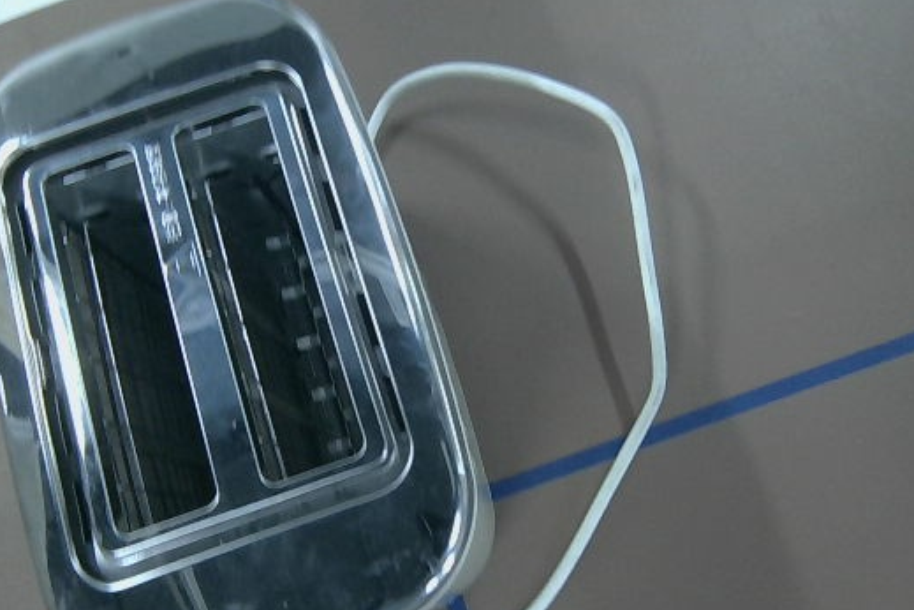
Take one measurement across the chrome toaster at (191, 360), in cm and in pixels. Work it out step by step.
True size ~ 16.1 cm
Edge pixels: (1, 413), (427, 295)
Apparent size = sqrt((427 - 1)**2 + (413 - 295)**2) = 442 px
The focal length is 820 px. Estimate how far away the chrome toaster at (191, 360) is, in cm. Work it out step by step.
Depth = focal length * true size / apparent size = 820 * 16.1 / 442 = 29.9 cm
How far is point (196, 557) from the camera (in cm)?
27.5
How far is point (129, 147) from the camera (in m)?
0.319
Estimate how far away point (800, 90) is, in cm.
49.7
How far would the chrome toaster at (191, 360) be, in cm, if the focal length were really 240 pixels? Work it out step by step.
Depth = focal length * true size / apparent size = 240 * 16.1 / 442 = 8.7 cm
